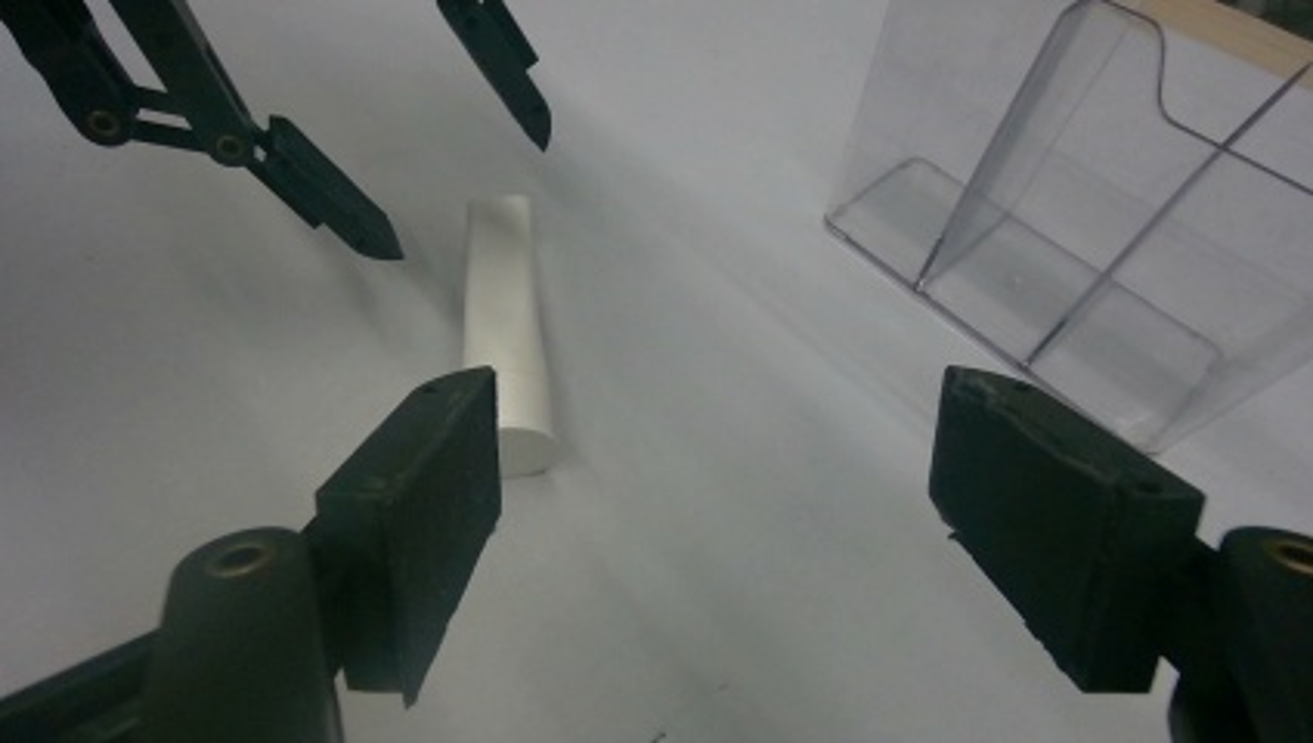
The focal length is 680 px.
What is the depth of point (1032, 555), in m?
0.078
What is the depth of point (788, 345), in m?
0.212
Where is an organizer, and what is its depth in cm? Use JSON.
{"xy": [1073, 193], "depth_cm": 16.3}
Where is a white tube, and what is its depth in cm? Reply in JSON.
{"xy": [503, 332], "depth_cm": 18.3}
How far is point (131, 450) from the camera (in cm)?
18.5
